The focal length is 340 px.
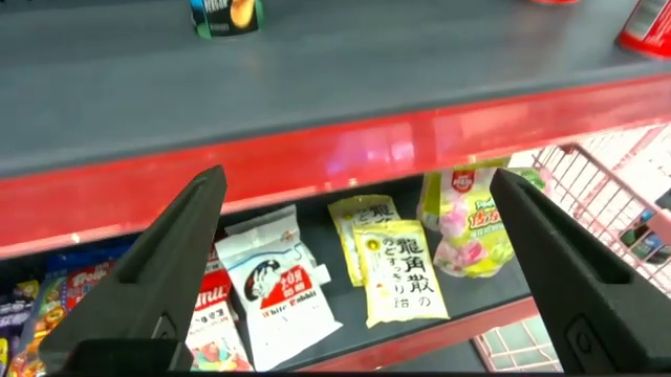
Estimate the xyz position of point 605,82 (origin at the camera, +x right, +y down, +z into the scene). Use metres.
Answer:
(0.199, -0.084, 0.254)

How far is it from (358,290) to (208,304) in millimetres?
240

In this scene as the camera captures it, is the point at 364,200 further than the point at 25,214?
Yes

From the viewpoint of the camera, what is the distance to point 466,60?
0.275 meters

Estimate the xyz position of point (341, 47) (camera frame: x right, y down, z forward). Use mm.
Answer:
(4, -127, 295)

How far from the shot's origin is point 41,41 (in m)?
0.320

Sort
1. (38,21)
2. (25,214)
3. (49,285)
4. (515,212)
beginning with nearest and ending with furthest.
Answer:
(515,212), (25,214), (38,21), (49,285)

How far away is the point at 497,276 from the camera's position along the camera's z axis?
0.610 m

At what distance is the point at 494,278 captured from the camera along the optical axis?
608mm

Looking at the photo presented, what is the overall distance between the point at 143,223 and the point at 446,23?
1.051 ft

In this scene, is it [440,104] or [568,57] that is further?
[568,57]

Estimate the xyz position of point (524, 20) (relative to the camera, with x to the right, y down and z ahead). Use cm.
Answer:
(18.9, -17.6, 34.5)

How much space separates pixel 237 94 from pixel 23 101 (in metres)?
0.149

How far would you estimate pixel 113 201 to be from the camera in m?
0.192

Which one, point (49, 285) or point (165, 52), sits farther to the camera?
point (49, 285)

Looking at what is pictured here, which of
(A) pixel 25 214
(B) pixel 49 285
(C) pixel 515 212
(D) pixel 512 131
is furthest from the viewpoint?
(B) pixel 49 285

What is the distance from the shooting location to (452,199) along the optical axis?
20.63 inches

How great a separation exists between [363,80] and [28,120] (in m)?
0.222

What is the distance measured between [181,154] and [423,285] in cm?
47.8

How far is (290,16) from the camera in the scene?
355mm

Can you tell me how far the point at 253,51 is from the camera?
0.957ft

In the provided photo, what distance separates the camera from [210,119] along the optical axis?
0.212m

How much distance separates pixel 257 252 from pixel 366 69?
15.78 inches
